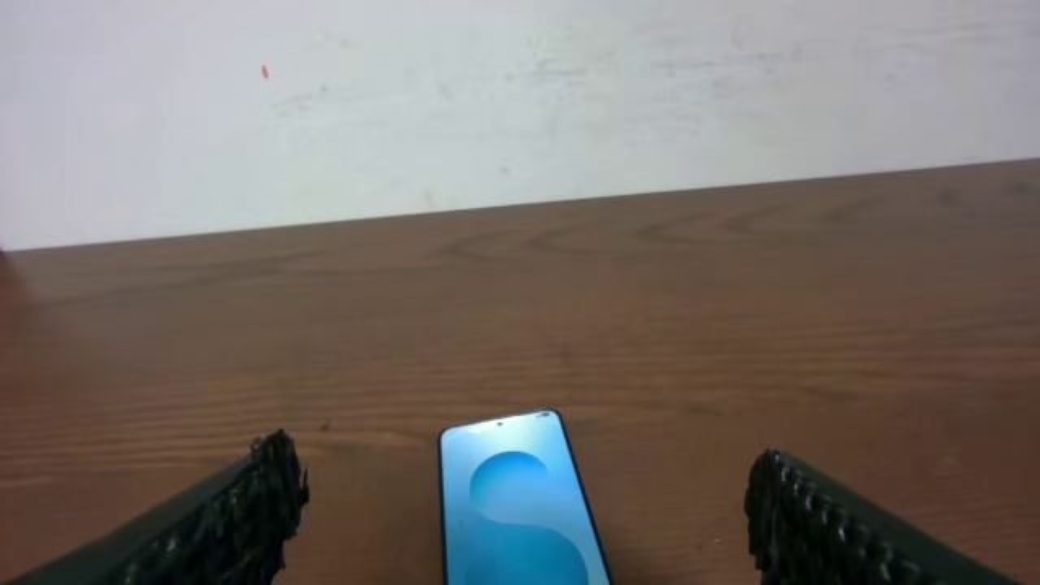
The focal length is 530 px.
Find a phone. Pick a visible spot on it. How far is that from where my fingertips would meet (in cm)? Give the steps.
Where the fingertips would meet: pixel (518, 479), depth ≈ 9.5 cm
Phone: pixel (517, 525), depth ≈ 25.9 cm
Forward = object depth - fingertip depth = 25.9 - 9.5 = 16.4 cm
Right of the fingertips ≈ -0.2 cm
Down from the fingertips ≈ 8.1 cm
Straight-line distance = √(forward² + right² + down²) = √(16.4² + (-0.2)² + 8.1²) = 18.3 cm
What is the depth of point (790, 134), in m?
0.60
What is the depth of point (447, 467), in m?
0.29
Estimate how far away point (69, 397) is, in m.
0.37
